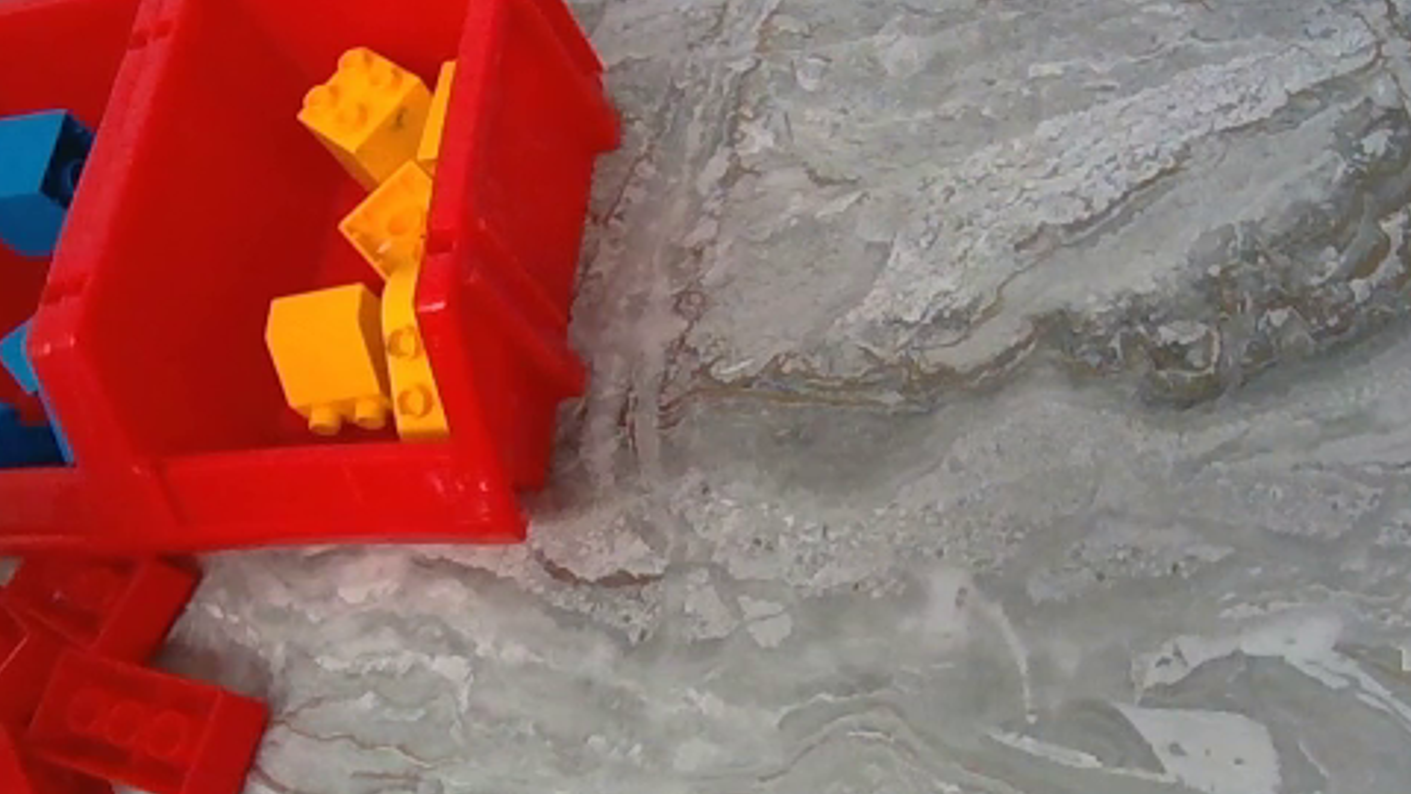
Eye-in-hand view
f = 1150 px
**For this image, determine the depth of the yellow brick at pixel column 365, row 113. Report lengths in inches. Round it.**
About 14 in from the camera.

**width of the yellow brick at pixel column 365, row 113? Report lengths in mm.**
I'd estimate 36 mm.

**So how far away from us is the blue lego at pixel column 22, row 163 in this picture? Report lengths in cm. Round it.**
I'd say 36 cm.

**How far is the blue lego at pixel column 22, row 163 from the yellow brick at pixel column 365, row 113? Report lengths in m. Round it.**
It comes to 0.11 m.

